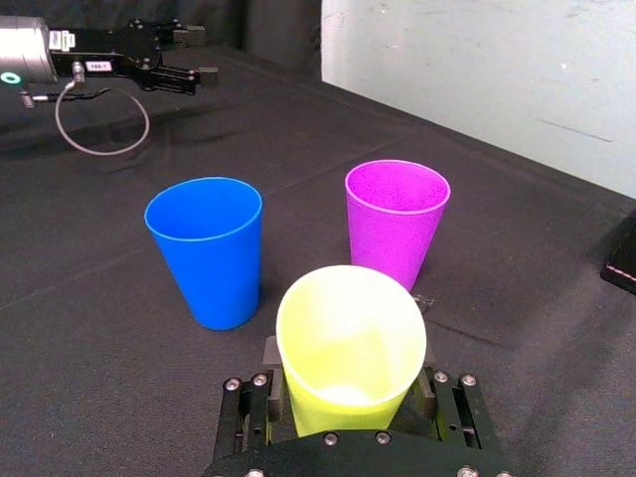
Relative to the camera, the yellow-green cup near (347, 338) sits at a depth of 18.7 cm.
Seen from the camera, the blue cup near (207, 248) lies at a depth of 19.5 cm.
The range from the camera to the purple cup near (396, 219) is 21.5 cm.
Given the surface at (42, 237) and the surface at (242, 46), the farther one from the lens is the surface at (242, 46).
